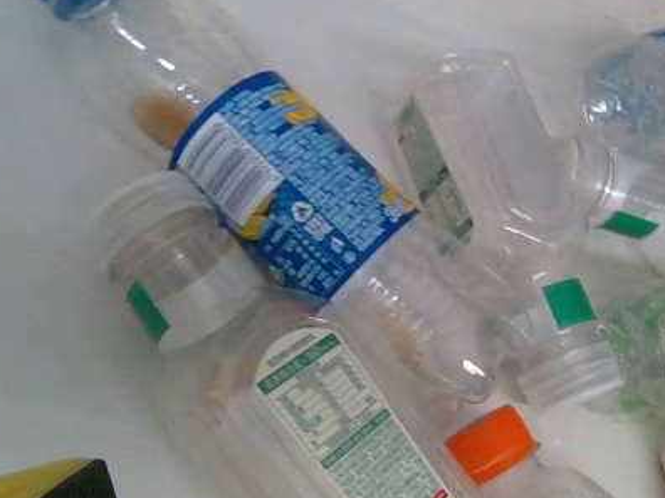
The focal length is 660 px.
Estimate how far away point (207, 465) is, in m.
0.221
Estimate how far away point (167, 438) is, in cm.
22.0
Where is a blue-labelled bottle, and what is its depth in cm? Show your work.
Location: (173, 74)
Opposite edges: (220, 213), (317, 113)
Size in the image = √((317 − 220)² + (213 − 113)²) = 139 px
True size ≈ 5.0 cm
Distance = focal length × true size ÷ size in the image = 660 × 5.0 ÷ 139 = 23.7 cm
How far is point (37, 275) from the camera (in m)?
0.225
